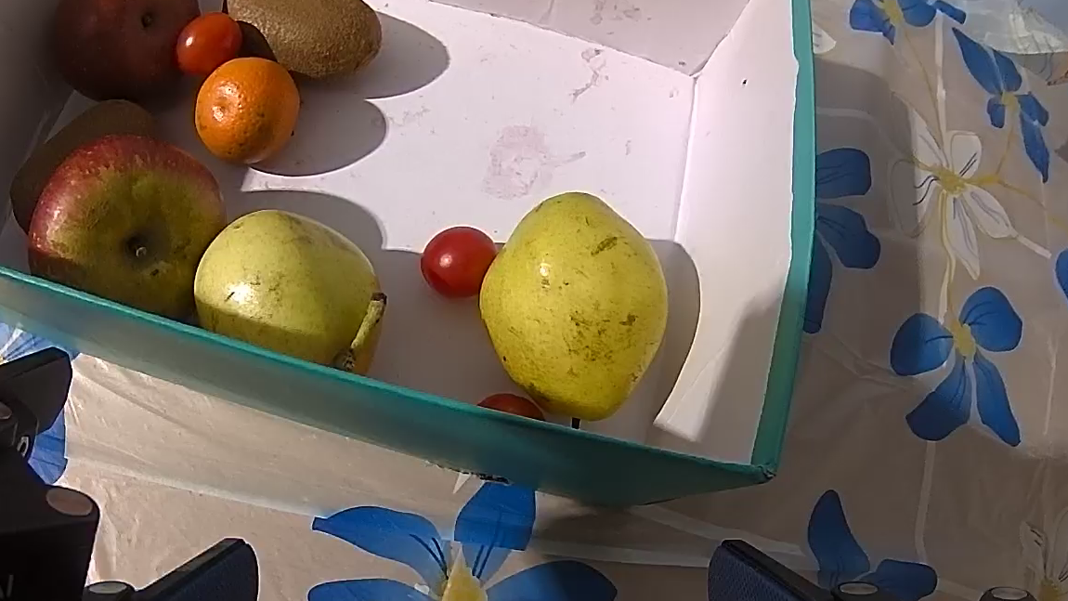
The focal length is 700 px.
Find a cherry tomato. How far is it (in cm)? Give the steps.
Position in the image: (460, 254)
Opposite edges: (440, 292), (472, 227)
Apparent size = √((472 − 440)² + (292 − 227)²) = 72 px
Real size ≈ 2.5 cm
Distance = focal length × real size / apparent size = 700 × 2.5 / 72 = 24.3 cm
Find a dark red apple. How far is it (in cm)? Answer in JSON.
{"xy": [113, 32], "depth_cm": 21.3}
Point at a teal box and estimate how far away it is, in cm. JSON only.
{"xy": [593, 19], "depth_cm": 27.6}
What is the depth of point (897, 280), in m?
0.280
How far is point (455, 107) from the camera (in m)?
0.274
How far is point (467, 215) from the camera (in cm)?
26.3
